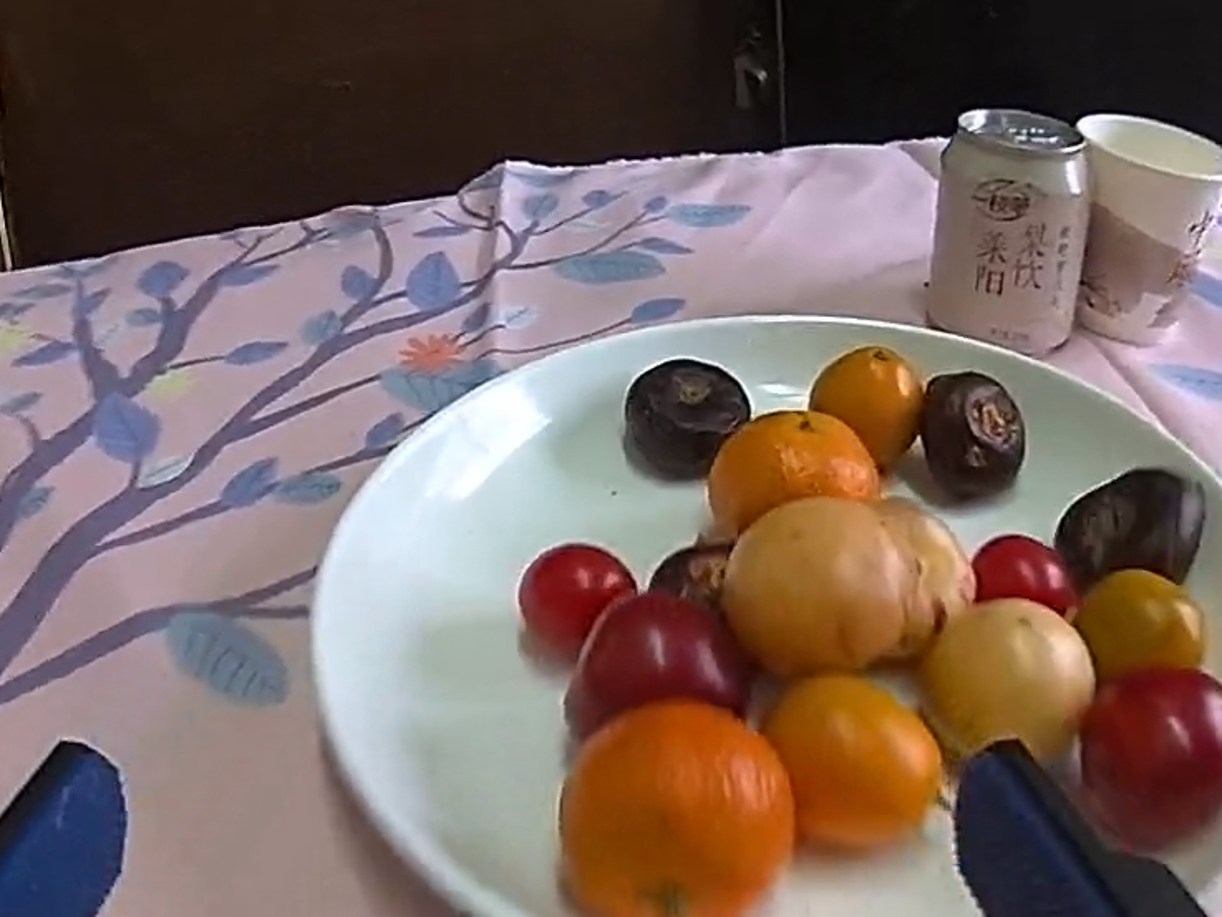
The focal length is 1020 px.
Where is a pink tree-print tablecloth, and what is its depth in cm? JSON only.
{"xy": [24, 574], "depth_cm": 31.0}
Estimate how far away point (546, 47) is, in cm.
105.3
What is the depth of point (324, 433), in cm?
37.1
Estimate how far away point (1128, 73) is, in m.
1.031
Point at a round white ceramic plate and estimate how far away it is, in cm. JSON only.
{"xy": [446, 790], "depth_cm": 21.4}
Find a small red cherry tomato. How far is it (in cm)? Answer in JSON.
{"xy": [574, 587], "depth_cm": 25.9}
